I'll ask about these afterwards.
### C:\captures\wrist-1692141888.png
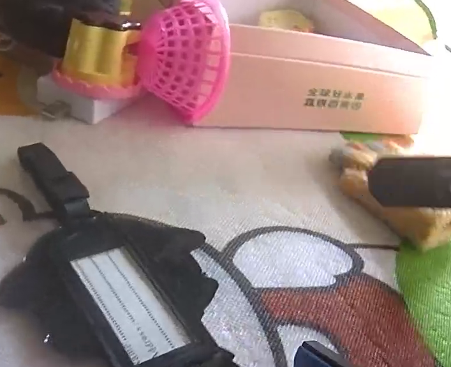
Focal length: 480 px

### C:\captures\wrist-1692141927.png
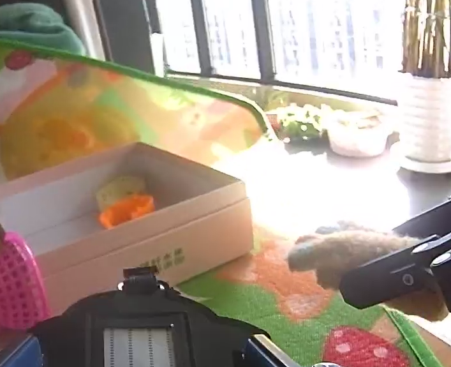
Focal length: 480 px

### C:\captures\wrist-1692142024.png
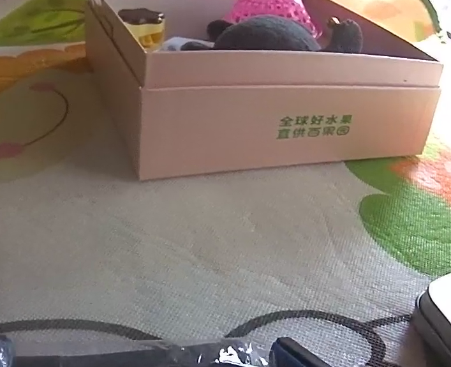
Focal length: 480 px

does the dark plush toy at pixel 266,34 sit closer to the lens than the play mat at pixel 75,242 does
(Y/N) N
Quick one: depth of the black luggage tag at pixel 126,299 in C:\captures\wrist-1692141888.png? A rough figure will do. Around 16 centimeters.
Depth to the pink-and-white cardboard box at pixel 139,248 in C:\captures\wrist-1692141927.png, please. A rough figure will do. The camera is 35 centimeters from the pink-and-white cardboard box at pixel 139,248 in C:\captures\wrist-1692141927.png.
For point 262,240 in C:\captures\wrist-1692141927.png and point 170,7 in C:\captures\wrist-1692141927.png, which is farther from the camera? Point 170,7 in C:\captures\wrist-1692141927.png, it's more distant.
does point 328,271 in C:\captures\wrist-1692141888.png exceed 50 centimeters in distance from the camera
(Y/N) N
